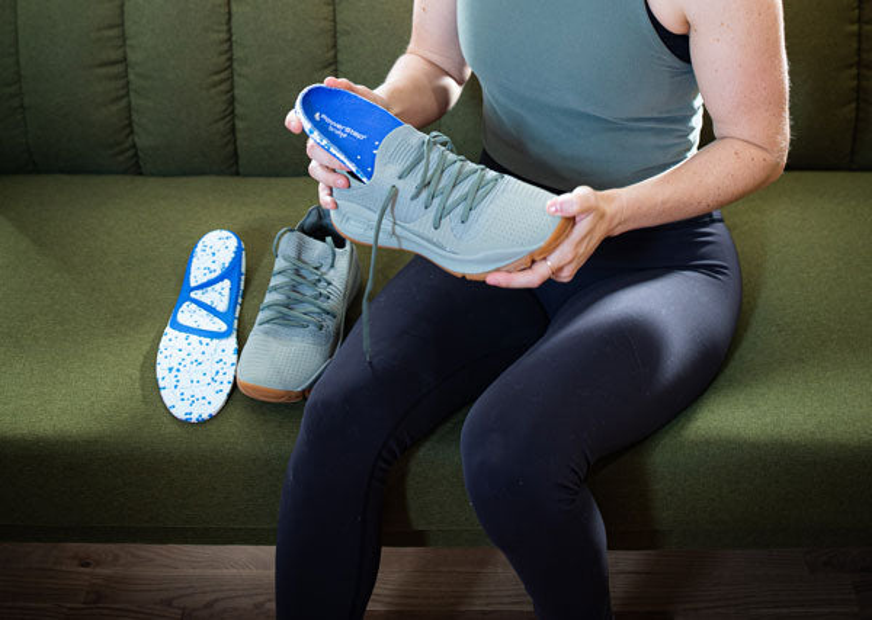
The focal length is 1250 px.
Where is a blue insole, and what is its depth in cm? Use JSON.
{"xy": [346, 125], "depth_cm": 132.0}
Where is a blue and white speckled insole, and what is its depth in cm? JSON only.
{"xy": [204, 330], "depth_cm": 151.4}
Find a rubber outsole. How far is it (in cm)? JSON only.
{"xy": [507, 267], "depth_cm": 128.0}
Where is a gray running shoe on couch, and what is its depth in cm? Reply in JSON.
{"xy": [300, 311], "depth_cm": 147.8}
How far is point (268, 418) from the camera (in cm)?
140.8
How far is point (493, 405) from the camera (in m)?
1.255
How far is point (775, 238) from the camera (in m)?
1.657
